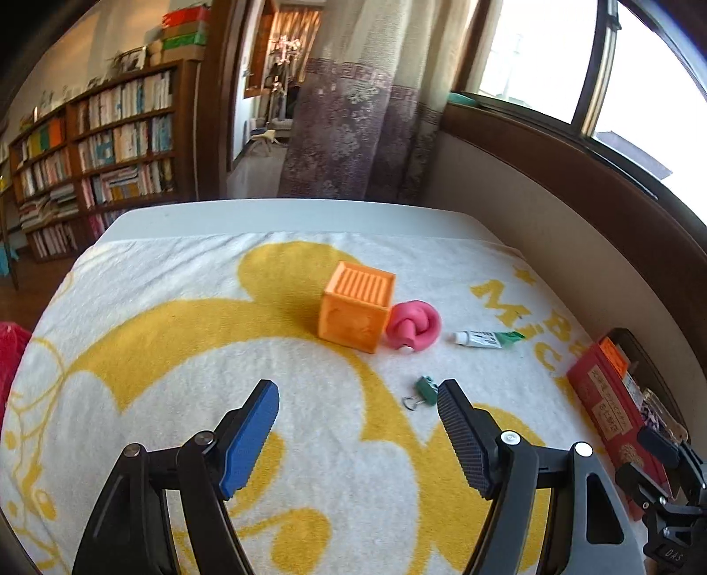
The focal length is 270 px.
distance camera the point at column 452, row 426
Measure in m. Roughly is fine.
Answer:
It's about 0.09 meters away.
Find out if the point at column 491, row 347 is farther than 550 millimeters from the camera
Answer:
No
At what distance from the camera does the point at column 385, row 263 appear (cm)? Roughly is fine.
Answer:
The camera is 34 centimeters from the point at column 385, row 263.
